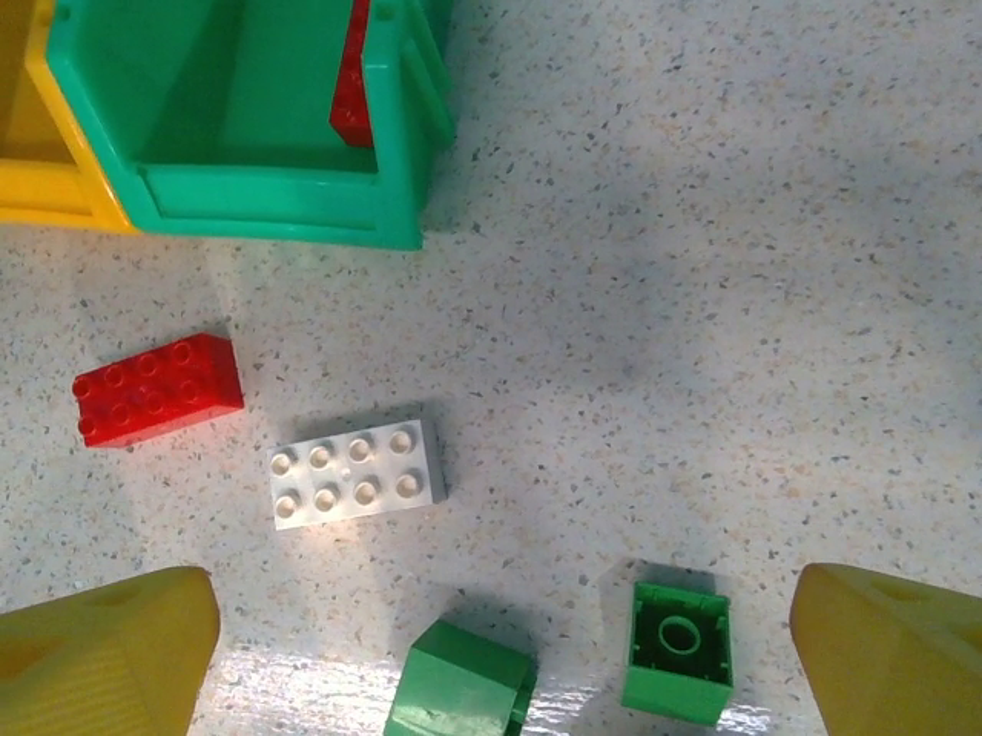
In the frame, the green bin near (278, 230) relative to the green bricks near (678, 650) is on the left.
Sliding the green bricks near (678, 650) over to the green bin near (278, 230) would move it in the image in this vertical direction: up.
